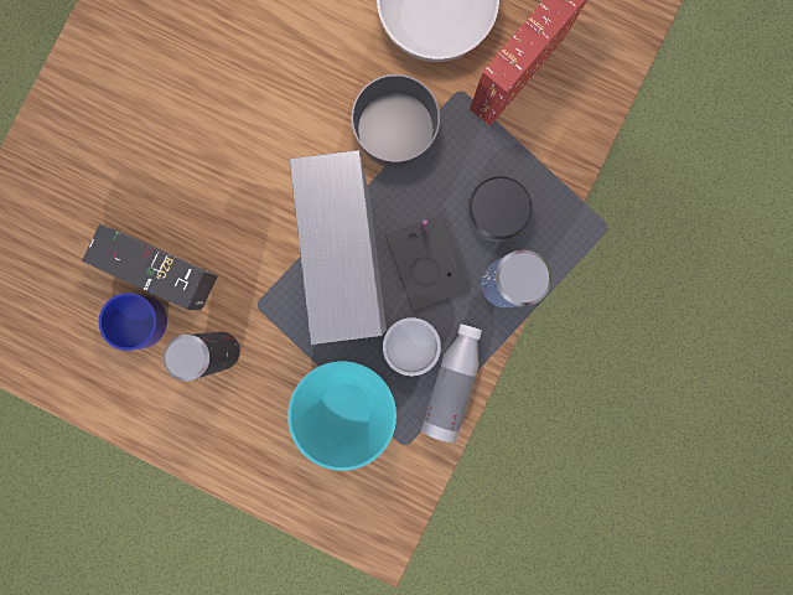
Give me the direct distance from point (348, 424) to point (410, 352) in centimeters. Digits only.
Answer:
12.9
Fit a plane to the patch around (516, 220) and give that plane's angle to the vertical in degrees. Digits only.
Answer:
90
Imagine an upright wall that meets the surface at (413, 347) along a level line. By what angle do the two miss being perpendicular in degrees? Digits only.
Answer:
0
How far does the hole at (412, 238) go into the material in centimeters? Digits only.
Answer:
0.6
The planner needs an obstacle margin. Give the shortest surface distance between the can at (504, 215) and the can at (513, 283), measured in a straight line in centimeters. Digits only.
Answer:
2.5
